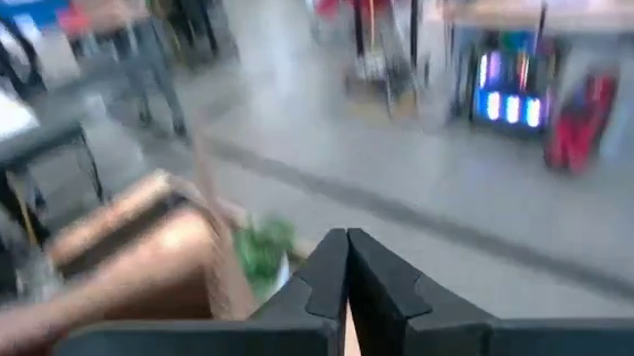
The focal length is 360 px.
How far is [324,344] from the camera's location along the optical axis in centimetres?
3.3

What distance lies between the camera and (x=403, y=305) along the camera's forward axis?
0.201 ft

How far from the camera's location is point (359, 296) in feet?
0.281

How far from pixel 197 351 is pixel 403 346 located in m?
0.038

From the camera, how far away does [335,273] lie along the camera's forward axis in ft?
0.240

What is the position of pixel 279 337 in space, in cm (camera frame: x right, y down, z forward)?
(-0.4, 1.5, 3.3)

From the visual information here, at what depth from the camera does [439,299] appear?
0.209 ft

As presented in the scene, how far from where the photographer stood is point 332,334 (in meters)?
0.034

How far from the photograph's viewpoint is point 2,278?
604 millimetres

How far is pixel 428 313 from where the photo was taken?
5.9cm

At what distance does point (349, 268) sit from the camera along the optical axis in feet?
0.269

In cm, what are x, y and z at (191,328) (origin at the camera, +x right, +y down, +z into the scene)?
(-1.2, 1.4, 3.3)

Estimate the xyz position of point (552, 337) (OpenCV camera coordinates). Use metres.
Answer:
(0.023, 0.015, 0.034)
